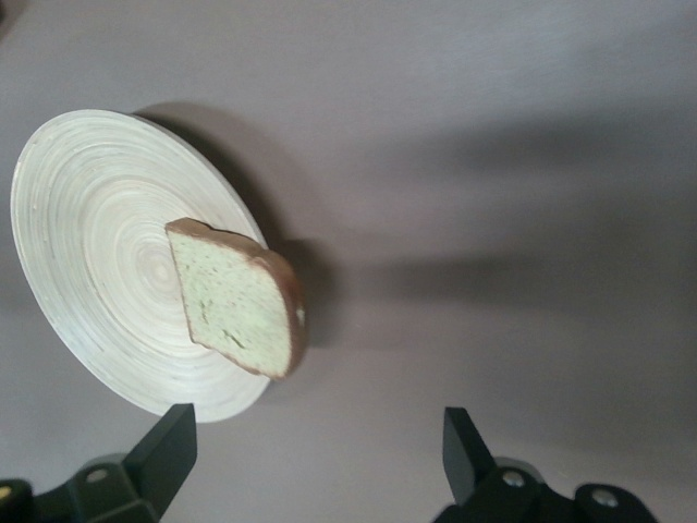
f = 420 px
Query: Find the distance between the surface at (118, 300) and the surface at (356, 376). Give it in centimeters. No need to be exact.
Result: 27
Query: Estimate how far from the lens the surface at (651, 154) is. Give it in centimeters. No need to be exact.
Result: 24
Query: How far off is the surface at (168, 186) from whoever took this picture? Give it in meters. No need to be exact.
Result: 0.35
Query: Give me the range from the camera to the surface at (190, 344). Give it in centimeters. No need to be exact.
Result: 43
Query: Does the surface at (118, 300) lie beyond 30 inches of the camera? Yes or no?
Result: No
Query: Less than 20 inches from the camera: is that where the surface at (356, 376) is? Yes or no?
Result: Yes
